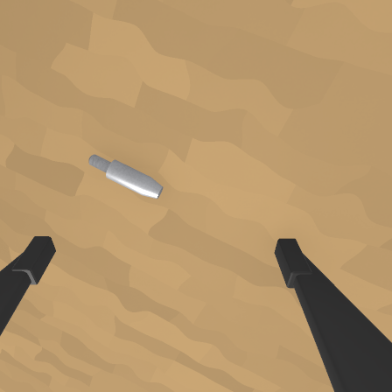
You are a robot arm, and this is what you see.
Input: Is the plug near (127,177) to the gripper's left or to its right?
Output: Left
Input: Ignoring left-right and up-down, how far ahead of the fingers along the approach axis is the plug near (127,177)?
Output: 0.016 metres
